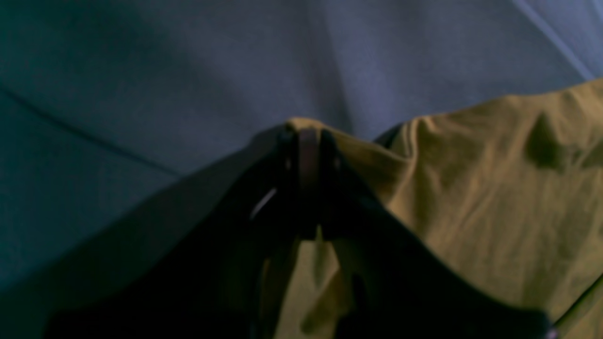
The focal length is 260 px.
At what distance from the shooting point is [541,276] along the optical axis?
161mm

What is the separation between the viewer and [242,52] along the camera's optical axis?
0.355ft

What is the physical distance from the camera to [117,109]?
9.8cm

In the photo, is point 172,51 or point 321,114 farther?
point 321,114

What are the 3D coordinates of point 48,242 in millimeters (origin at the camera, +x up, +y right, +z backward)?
(-27, -100, -97)

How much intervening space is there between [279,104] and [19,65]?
9.4 centimetres

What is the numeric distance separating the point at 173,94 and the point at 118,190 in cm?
4.4

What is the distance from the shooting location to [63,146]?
95 mm

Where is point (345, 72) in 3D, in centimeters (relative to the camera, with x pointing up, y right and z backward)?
(4.9, 1.9, -12.5)

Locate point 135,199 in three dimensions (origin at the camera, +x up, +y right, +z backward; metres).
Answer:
(-0.011, -0.069, -0.103)

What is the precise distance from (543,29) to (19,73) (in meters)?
0.28

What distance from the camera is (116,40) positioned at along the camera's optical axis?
9.6cm

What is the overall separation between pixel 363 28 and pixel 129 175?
0.410 feet

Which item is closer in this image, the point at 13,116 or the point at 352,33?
the point at 13,116

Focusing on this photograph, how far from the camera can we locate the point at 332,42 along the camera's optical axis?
0.12 metres

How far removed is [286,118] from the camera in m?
0.12

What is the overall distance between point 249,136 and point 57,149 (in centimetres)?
7.2

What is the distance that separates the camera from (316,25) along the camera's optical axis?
0.382ft

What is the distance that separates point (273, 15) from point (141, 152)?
0.262 ft

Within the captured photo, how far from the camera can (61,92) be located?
0.09 metres
